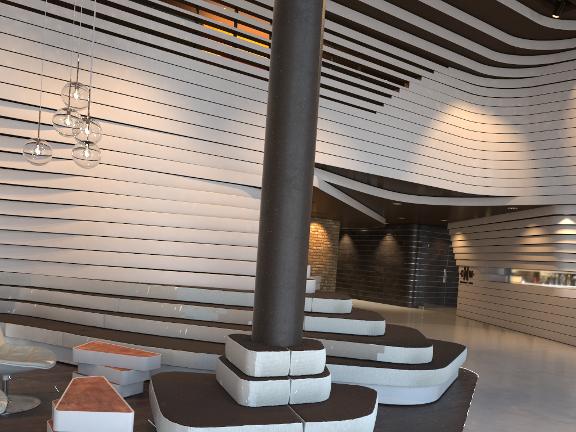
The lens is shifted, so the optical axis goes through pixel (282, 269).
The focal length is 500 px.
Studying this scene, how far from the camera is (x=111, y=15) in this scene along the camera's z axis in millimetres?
6098

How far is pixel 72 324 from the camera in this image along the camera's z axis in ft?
19.1

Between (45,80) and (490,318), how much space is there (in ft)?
36.4

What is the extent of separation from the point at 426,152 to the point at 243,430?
774cm

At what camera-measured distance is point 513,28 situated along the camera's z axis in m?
9.03

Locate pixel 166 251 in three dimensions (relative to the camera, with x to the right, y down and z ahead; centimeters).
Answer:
(-144, -22, 615)

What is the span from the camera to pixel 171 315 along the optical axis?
18.5 ft

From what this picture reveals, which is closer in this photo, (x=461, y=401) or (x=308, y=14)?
(x=308, y=14)

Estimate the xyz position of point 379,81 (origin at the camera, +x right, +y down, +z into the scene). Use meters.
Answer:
(1.70, -3.28, 8.63)

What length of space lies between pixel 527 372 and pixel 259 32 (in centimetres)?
785

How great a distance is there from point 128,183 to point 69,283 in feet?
4.74

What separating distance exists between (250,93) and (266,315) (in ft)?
15.5

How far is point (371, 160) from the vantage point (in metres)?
8.58

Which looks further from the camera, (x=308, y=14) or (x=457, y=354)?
(x=457, y=354)

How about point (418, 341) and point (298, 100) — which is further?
point (418, 341)

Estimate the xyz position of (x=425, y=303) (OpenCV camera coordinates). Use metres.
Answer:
(4.57, 1.08, 15.83)

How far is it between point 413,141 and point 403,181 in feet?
2.47

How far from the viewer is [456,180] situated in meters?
9.84

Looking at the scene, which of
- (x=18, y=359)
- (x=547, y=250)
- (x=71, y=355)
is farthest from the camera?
(x=547, y=250)

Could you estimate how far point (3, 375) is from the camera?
156 inches

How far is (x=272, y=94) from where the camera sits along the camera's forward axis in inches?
138

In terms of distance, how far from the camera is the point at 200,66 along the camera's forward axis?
6.77 m

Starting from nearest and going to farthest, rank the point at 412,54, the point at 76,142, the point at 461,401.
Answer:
the point at 461,401 → the point at 76,142 → the point at 412,54
